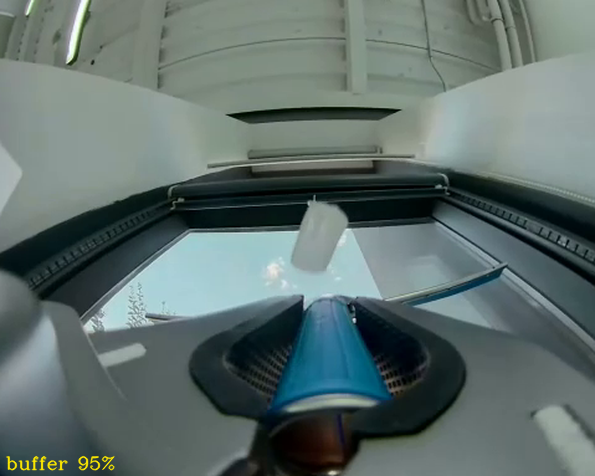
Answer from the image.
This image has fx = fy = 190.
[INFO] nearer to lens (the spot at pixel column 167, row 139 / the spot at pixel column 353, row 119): The spot at pixel column 167, row 139
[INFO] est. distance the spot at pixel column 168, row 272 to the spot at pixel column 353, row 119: 1112mm
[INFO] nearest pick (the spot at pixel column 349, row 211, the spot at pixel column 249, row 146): The spot at pixel column 349, row 211
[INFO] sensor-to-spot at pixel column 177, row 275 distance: 343mm
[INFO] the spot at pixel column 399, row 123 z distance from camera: 647mm
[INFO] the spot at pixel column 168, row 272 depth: 347mm
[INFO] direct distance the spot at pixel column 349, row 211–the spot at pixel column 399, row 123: 602mm
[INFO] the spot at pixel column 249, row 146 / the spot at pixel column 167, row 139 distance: 653mm
